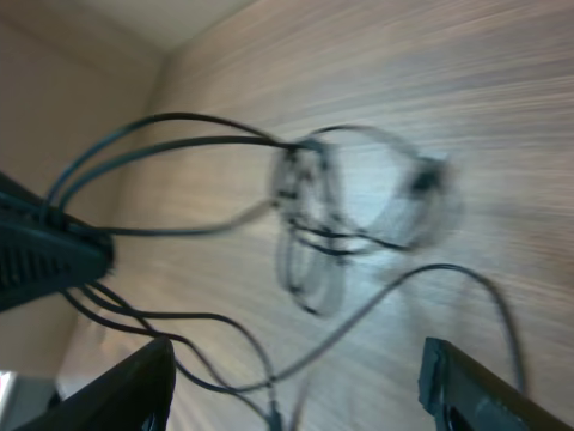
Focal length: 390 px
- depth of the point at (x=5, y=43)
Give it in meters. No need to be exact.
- 0.76 meters.
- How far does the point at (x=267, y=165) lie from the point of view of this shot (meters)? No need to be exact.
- 0.48 meters.
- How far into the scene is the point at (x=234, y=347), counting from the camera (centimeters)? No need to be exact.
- 43 centimeters.
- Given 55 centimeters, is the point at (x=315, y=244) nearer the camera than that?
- Yep.
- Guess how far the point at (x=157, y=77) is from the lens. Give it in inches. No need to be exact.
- 37 inches.
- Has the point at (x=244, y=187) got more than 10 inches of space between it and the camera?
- Yep.
